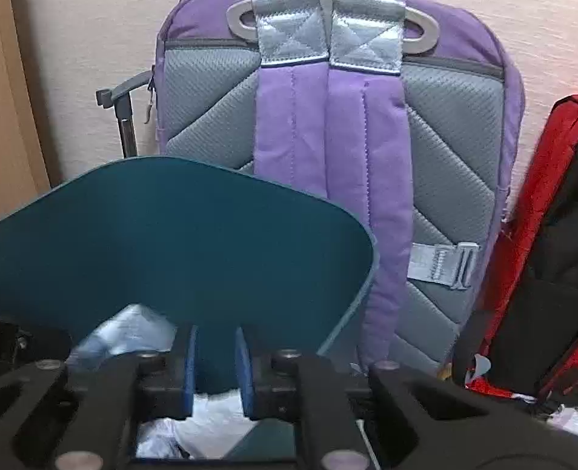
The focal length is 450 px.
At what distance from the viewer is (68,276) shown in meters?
0.32

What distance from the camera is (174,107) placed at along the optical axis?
366 millimetres

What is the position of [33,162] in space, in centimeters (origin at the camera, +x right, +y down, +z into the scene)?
(-39.0, -11.3, 60.8)

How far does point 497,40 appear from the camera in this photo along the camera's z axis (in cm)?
27.1

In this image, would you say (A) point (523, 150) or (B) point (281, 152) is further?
(A) point (523, 150)

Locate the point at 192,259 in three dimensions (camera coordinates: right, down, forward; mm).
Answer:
(-80, 20, 368)

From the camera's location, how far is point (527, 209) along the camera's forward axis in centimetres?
42.0

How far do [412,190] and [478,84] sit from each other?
9.0 centimetres

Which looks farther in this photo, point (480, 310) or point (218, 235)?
point (480, 310)

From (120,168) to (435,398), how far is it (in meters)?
0.31

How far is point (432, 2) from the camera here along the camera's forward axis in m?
0.27

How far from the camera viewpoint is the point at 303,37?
29.6 centimetres

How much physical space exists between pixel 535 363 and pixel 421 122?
1.012 feet

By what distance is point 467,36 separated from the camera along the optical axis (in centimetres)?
27.4

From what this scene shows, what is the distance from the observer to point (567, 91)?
0.40 m

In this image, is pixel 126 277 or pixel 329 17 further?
pixel 126 277

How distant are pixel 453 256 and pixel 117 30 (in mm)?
510

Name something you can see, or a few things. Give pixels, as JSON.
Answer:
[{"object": "white tissue", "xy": [218, 413]}]
